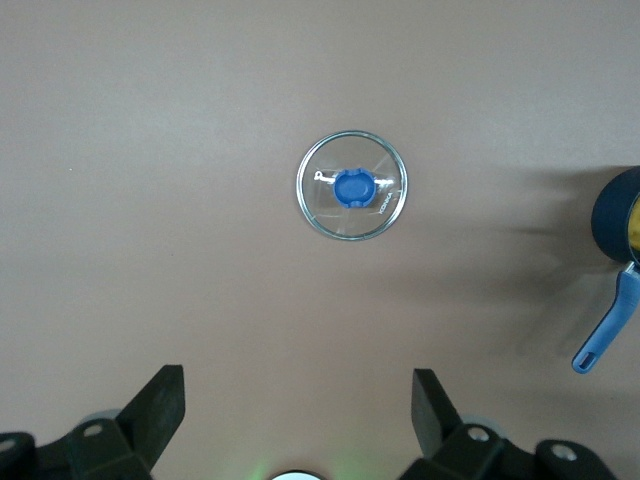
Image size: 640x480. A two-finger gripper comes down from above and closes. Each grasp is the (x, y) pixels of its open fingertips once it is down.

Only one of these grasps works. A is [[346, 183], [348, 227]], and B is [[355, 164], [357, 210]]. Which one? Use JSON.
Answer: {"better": "B", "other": "finger_hits_object"}

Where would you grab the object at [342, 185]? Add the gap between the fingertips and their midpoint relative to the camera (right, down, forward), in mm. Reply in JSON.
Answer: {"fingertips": [[338, 209], [369, 165]], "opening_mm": 80, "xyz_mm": [46, -86, 586]}

